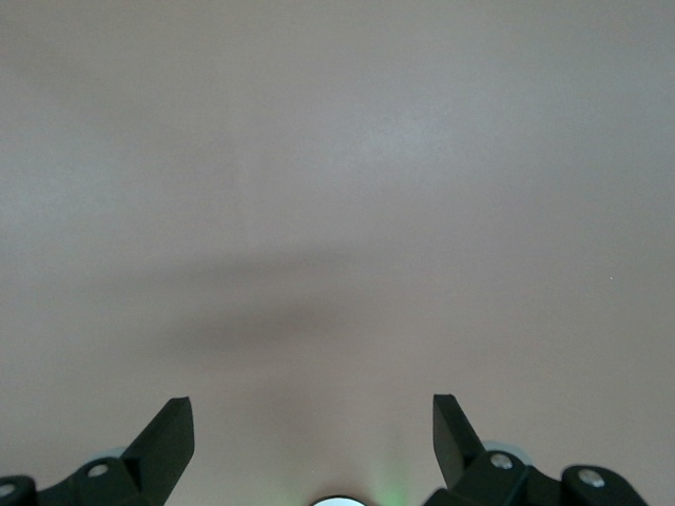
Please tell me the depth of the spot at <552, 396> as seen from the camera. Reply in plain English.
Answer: The camera is 68.0 centimetres from the spot at <552, 396>.
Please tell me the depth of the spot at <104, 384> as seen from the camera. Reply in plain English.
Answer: The camera is 69.5 centimetres from the spot at <104, 384>.
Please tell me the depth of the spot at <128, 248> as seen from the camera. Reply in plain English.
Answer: The camera is 65.4 centimetres from the spot at <128, 248>.
